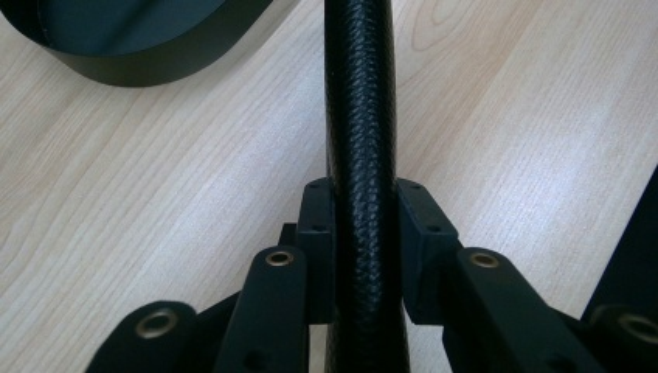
distance camera point (529, 261)
Use centimeters. Answer: 16.7 centimeters
please estimate depth for point (259, 187)
Use centimeters. Answer: 18.3 centimeters
What distance separates point (452, 181) from the camera? Use centimeters. Answer: 17.8 centimeters
Depth to point (216, 94), please. Use centimeters. Answer: 19.8 centimeters
How far away does point (297, 117) sit from the point where this was shot? Use centimeters. Answer: 19.1 centimeters
What depth would a depth sensor at the camera report for point (565, 199)? Use centimeters. Answer: 17.3 centimeters
I want to know how far point (208, 275) is from the camera. Use centimeters. Answer: 17.3 centimeters
